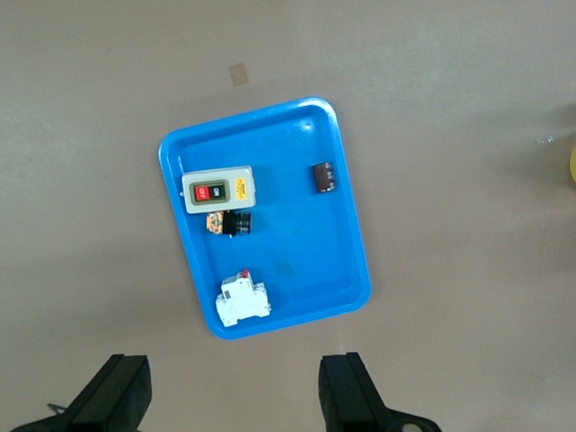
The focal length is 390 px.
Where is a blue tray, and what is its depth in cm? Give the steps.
Location: (301, 248)
Edge pixels: (241, 113), (294, 324)
Size in the image = sqrt((294 - 241)^2 + (324 - 113)^2) = 218 px
Actual size: about 33.2 cm
Depth = focal length * actual size / size in the image = 390 * 33.2 / 218 = 59.4 cm
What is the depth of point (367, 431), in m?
0.14
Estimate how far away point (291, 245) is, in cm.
61.9
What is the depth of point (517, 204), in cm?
61.0
